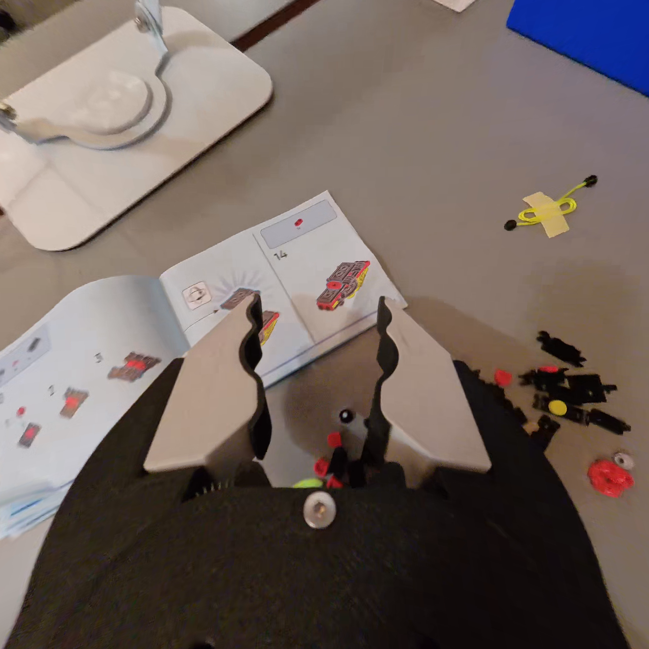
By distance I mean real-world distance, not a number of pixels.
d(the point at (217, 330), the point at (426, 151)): 20.7 cm.
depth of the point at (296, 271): 18.3 cm.
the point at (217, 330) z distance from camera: 10.5 cm.
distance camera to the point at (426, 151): 20.8 cm.
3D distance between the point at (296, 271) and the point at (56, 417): 15.9 cm.
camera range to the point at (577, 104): 21.3 cm.
